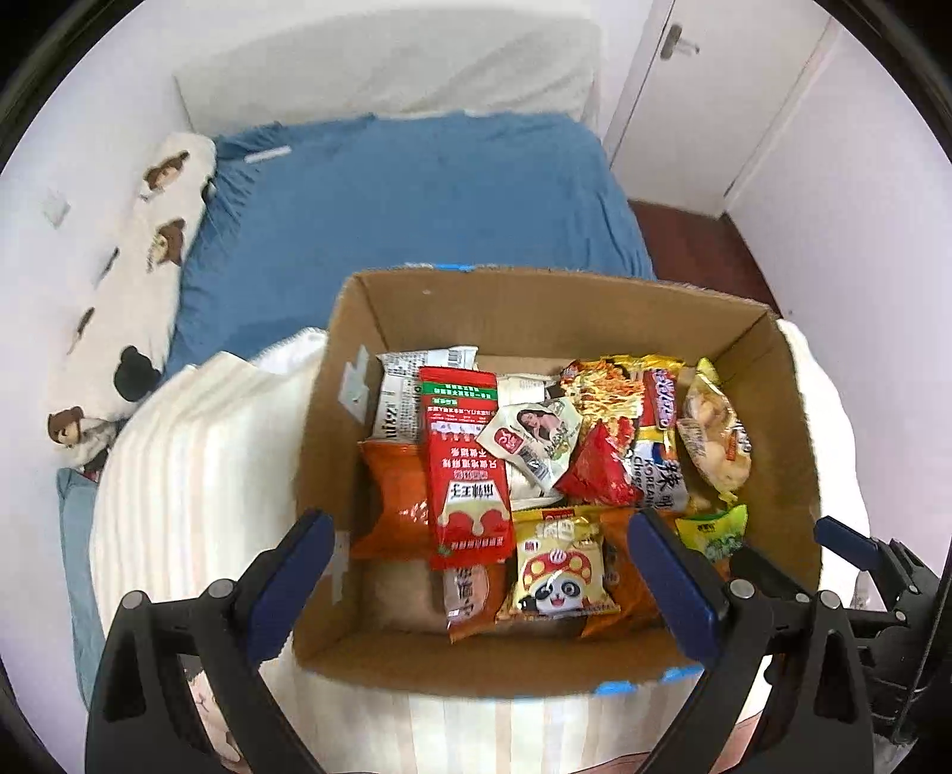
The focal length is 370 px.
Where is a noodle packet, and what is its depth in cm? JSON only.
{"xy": [470, 522], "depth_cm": 21.3}
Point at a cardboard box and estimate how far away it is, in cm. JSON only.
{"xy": [527, 321], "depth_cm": 26.1}
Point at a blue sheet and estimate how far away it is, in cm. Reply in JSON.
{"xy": [507, 189], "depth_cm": 81.3}
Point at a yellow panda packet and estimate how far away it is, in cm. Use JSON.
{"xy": [560, 568], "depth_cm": 21.9}
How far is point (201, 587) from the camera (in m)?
0.209
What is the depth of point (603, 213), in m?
0.797
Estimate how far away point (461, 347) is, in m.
0.291
